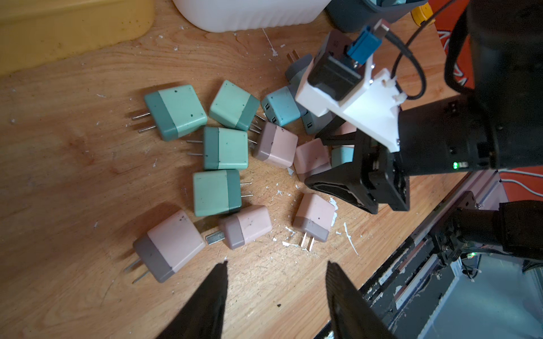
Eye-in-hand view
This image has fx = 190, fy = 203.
[request] Turn this photo upside down. Is the mint green plug at pixel <176, 110> then to the right or left of the gripper?
[reply] Right
[request] If you read the photo like a line of English text, does the mint green plug at pixel <176, 110> come after or before the middle?
[reply] Before
